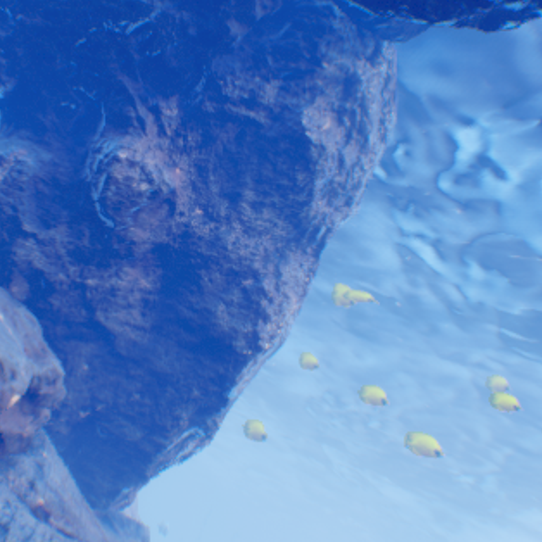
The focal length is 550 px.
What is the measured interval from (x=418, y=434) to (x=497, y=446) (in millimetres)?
14857

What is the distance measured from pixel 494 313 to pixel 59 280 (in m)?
13.0

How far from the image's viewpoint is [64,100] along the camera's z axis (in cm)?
826

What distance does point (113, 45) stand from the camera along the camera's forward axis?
7.52 m

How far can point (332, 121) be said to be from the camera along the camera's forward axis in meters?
8.97

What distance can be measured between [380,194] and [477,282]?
3933 mm

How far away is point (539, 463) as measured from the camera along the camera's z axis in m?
25.6

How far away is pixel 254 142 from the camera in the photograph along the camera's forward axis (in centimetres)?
867

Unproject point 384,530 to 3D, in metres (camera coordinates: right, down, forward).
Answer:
(10.23, 24.59, 57.58)

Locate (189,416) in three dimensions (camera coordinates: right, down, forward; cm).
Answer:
(-147, 247, 962)

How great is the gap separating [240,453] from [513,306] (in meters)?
44.6

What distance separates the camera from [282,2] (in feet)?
26.1

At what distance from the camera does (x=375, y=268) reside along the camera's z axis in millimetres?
17313

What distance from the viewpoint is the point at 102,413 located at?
925 centimetres

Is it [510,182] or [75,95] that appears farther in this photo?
[510,182]

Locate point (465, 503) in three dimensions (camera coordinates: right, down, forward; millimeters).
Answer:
(11039, 13471, 36009)

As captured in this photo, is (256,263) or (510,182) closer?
(256,263)

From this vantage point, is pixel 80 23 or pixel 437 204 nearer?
pixel 80 23

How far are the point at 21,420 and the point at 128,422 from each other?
2.29m

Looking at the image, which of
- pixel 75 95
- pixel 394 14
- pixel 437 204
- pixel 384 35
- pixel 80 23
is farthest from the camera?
pixel 437 204

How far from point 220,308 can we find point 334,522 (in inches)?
2599

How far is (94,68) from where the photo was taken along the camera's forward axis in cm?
777

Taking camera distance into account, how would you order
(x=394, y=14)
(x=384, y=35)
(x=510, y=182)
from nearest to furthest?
(x=394, y=14)
(x=384, y=35)
(x=510, y=182)
